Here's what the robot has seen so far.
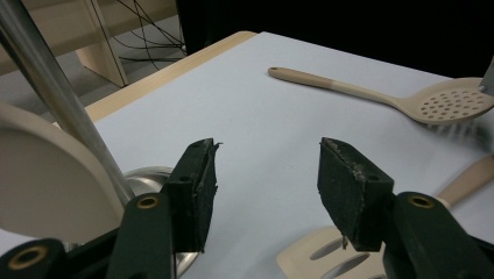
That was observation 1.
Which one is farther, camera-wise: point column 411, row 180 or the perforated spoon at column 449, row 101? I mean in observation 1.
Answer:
perforated spoon at column 449, row 101
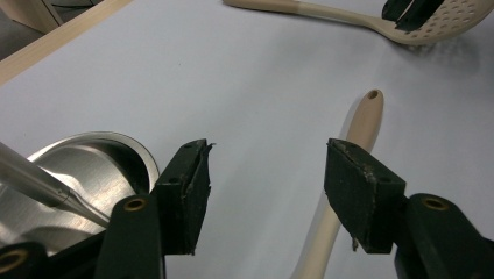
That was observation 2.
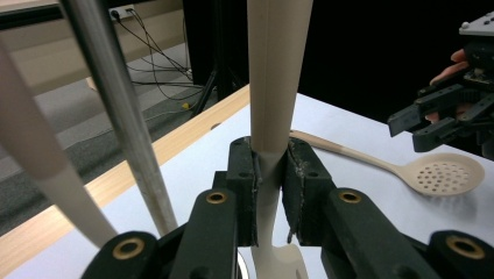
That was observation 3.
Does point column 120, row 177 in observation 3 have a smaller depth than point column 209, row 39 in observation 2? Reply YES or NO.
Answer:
NO
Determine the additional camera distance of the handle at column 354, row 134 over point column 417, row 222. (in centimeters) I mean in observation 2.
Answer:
16.7
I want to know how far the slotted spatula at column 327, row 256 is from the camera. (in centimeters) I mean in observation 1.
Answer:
22.8
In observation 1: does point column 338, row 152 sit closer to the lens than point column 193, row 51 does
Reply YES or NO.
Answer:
YES
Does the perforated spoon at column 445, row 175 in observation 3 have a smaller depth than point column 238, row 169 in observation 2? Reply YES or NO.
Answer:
NO
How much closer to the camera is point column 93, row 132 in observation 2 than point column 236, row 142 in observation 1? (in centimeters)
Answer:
9.8
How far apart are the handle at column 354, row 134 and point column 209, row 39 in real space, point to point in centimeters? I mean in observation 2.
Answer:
22.8
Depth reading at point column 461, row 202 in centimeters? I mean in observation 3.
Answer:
40.8
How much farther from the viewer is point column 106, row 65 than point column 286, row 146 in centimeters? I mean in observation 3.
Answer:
2.1
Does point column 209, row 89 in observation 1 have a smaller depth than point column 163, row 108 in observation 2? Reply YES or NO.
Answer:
NO
